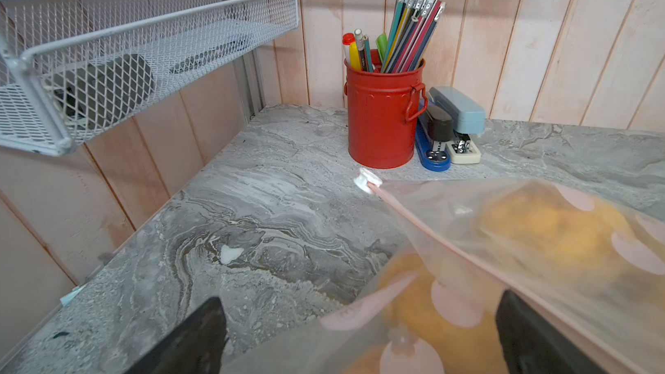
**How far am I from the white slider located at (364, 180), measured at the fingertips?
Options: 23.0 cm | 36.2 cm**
23.0 cm

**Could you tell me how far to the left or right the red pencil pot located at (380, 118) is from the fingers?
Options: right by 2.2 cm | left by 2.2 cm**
right by 2.2 cm

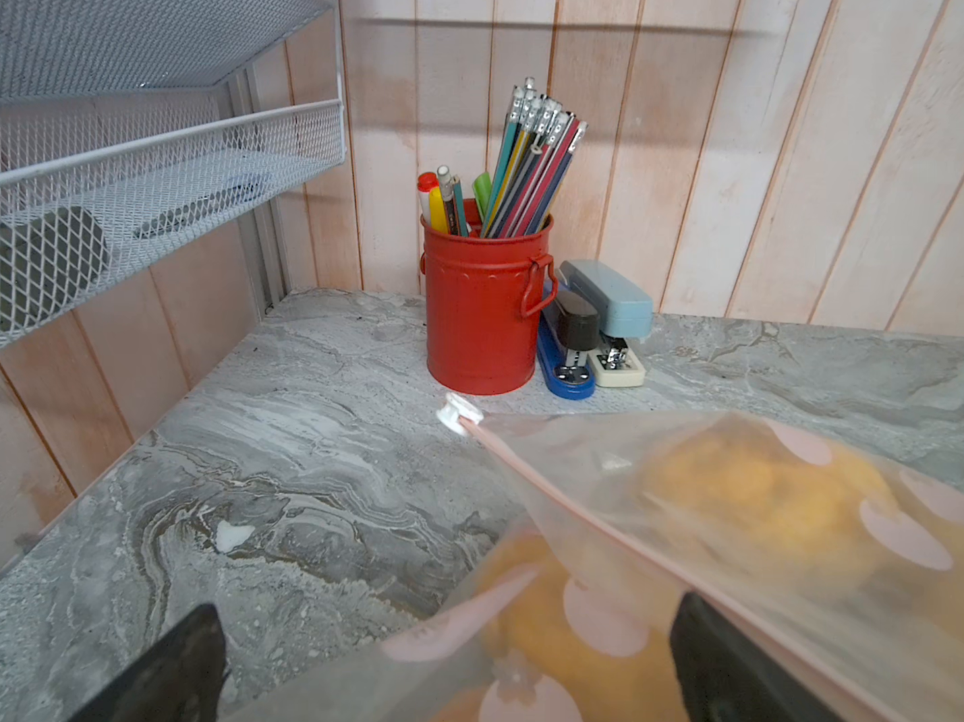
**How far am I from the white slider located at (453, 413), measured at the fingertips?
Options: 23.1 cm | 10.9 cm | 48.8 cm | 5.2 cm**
23.1 cm

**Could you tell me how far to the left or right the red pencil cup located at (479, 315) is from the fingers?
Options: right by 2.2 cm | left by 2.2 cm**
right by 2.2 cm

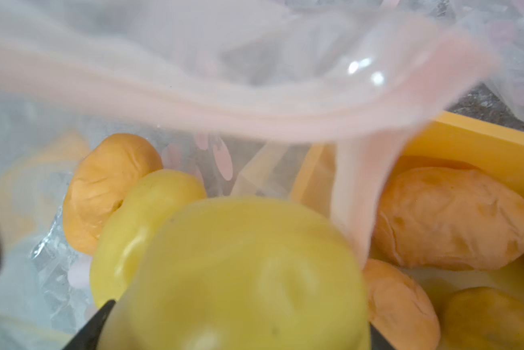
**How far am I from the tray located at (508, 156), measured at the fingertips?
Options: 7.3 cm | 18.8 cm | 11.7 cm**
18.8 cm

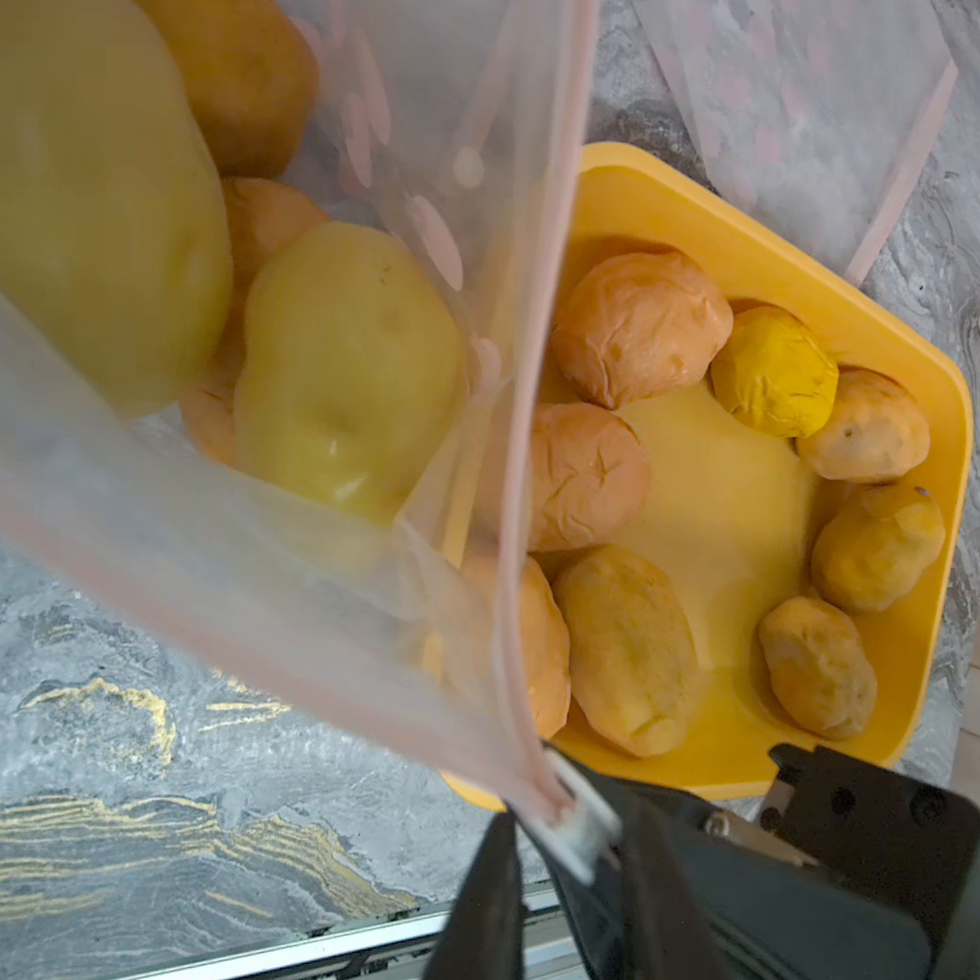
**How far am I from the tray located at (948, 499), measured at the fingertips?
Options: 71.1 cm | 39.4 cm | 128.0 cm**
39.4 cm

